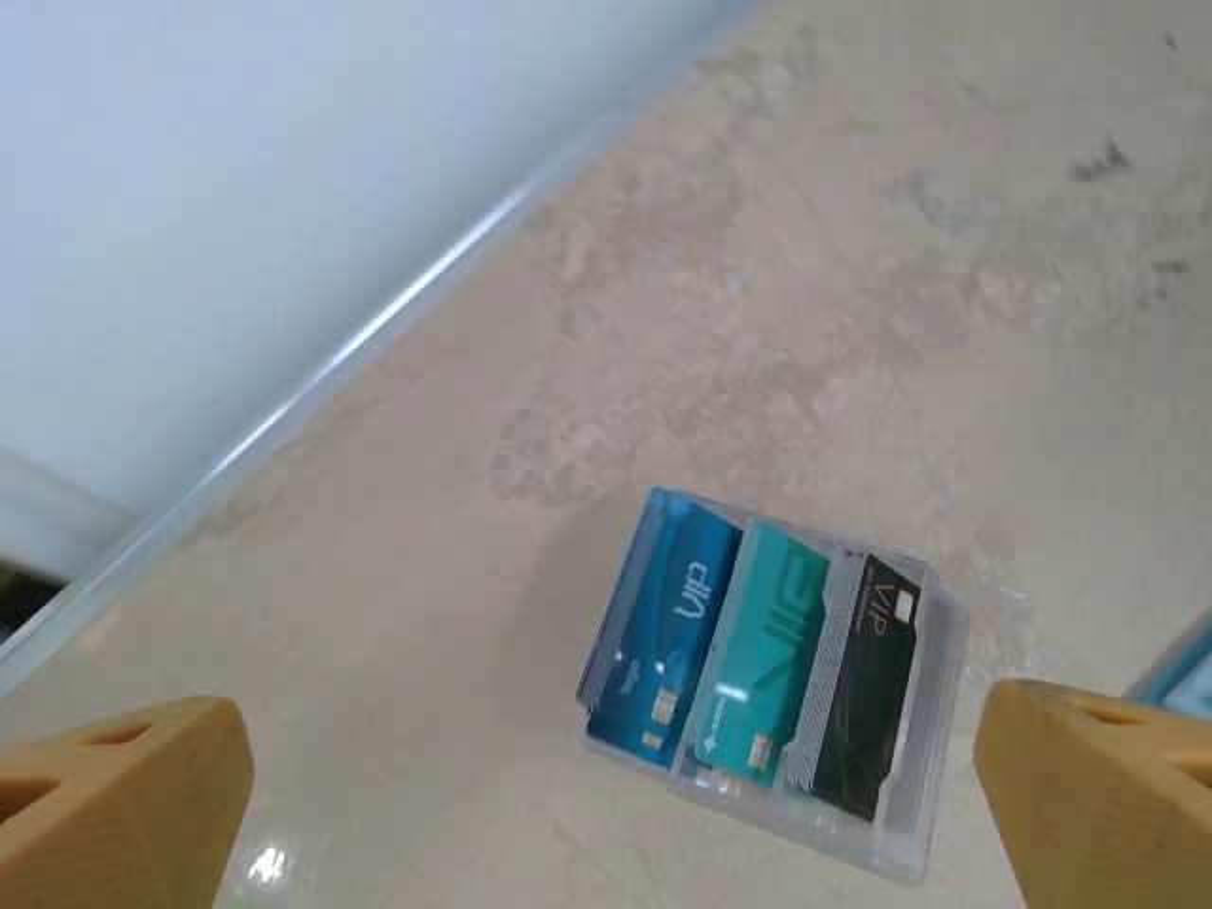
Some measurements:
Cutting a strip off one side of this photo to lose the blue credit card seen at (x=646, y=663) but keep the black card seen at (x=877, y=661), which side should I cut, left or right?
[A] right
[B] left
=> B
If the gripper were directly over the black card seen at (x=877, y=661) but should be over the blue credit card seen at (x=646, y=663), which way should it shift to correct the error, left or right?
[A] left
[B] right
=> A
